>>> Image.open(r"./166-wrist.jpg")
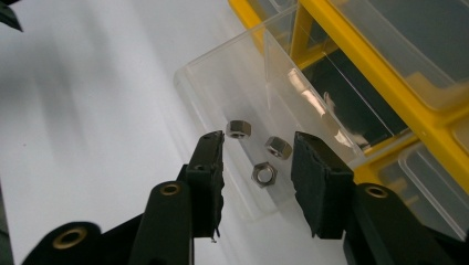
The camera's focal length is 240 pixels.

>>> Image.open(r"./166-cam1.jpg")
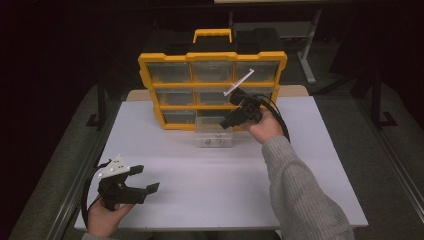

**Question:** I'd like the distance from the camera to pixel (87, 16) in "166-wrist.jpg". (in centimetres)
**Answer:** 35.2 centimeters

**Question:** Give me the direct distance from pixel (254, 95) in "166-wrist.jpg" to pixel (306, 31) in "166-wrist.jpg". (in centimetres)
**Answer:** 8.8 centimeters

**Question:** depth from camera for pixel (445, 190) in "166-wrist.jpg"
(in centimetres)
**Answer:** 14.2 centimeters

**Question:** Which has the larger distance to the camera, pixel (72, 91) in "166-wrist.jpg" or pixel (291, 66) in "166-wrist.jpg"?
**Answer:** pixel (72, 91) in "166-wrist.jpg"

